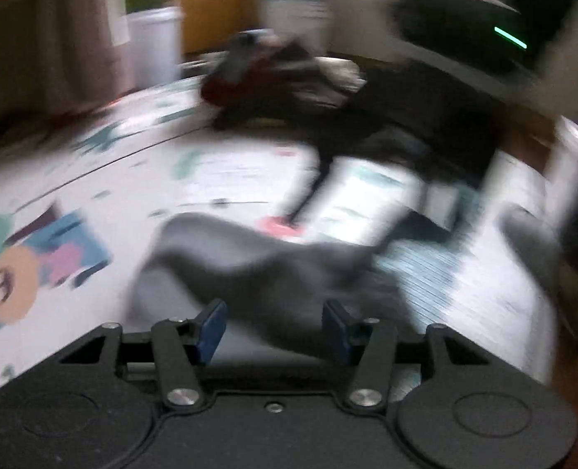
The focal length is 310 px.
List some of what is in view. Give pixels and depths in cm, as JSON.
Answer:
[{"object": "white cartoon-printed bedsheet", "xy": [66, 199], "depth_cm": 42.1}]

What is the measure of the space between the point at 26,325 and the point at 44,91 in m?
0.826

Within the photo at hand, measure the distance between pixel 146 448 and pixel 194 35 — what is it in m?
1.943

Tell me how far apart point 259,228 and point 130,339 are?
28.9 centimetres

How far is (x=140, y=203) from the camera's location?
0.413 meters

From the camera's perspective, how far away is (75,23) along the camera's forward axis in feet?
1.632

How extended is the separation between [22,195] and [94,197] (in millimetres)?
211

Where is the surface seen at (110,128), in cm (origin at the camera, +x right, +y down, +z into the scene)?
(-48.4, -29.2, 70.8)

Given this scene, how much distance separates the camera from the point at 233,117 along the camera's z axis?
26.08 inches

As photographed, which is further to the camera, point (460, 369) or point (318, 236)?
point (318, 236)

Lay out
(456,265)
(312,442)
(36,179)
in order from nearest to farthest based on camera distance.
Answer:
(312,442)
(456,265)
(36,179)

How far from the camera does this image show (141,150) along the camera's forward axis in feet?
1.855

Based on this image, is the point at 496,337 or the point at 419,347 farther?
the point at 496,337

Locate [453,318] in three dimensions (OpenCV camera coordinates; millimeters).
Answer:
(164, 83, 268)

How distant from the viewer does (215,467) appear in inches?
1.55

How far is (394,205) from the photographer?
428 mm

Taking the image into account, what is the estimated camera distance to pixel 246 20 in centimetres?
161.5

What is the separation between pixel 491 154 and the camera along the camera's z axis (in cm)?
13.1
